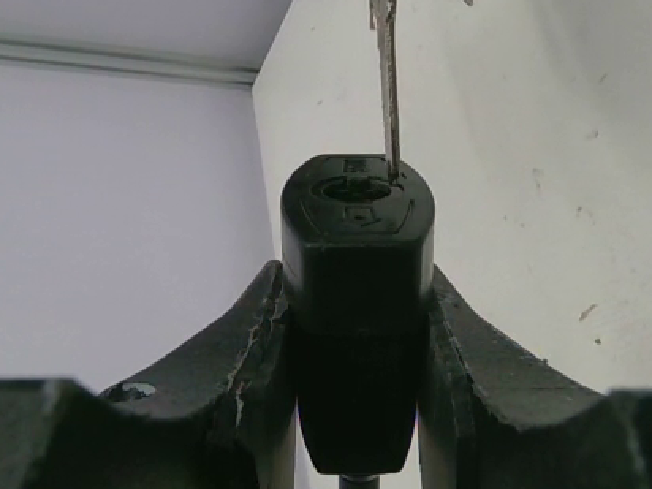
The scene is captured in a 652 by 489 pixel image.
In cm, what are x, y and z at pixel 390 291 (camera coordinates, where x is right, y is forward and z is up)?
(1.1, 10.5, -0.8)

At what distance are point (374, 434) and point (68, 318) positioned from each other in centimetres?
67.0

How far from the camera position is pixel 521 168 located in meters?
0.38

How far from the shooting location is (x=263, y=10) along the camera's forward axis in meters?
0.81

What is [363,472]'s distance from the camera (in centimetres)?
12.4

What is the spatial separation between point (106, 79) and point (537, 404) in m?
0.88

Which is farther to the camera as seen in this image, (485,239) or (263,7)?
(263,7)

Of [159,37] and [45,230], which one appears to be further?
[159,37]

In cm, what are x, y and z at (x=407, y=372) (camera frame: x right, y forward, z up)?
(1.5, 11.3, -2.3)

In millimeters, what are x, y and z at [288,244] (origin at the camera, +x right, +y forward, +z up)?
(-6, 109, 0)

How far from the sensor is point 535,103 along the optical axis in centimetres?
36.9

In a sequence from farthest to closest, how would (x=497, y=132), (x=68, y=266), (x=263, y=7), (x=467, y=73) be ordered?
(x=263, y=7) > (x=68, y=266) > (x=467, y=73) > (x=497, y=132)

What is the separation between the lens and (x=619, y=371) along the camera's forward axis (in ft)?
1.05

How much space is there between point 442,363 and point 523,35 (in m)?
0.34

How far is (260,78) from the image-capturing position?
33.90 inches

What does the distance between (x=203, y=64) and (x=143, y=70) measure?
3.32 inches

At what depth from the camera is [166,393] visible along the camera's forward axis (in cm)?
7.5

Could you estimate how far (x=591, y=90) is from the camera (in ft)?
1.08

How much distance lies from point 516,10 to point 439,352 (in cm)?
34.9

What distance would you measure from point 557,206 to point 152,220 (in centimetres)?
56.5

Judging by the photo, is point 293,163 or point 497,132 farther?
point 293,163

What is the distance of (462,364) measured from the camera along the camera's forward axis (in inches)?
3.38

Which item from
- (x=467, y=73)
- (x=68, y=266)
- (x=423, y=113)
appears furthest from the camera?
(x=68, y=266)
